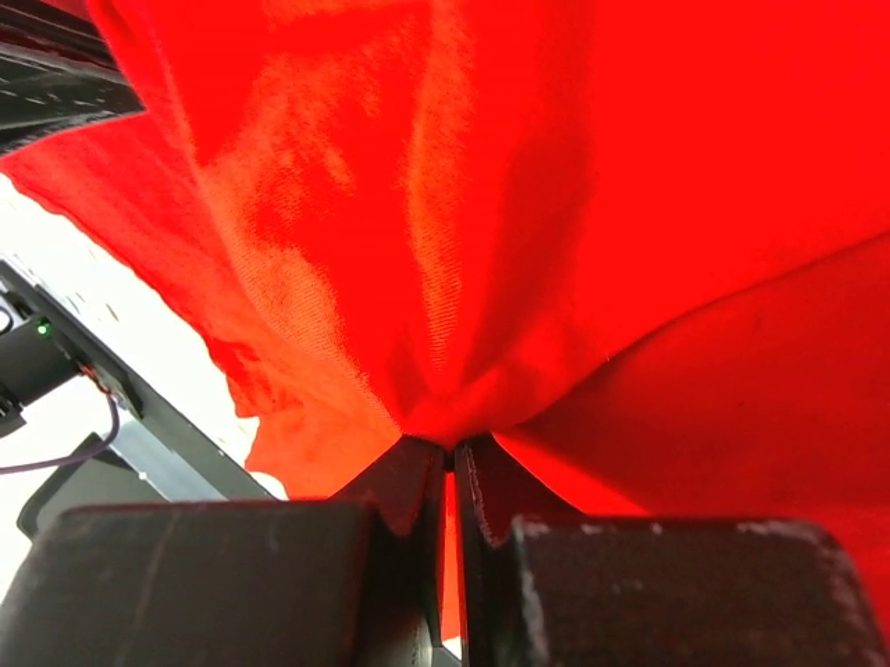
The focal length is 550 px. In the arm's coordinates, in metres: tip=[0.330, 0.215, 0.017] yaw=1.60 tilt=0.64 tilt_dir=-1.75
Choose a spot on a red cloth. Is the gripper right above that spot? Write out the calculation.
Red cloth: pixel (459, 278)
Going straight down, the gripper lands at: (464, 393)
Offset right in the picture ≈ 0.012 m
Offset up in the picture ≈ 0.056 m
Picture right, in the arm's axes = (cos(yaw), sin(yaw)) = (cos(1.60), sin(1.60)) = (-0.029, 1.000)
Picture up, in the arm's axes = (-sin(yaw), cos(yaw)) = (-1.000, -0.029)
Move = offset right × picture right + offset up × picture up = 0.012 × (-0.029, 1.000) + 0.056 × (-1.000, -0.029) = (-0.056, 0.010) m
Target = tip + move = (0.330, 0.215) + (-0.056, 0.010) = (0.274, 0.225) m
Distance to move = √((-0.056)² + 0.010²) = 0.057 m
Lined up (within 0.02 m)? 0.057 ≥ 0.02, so no
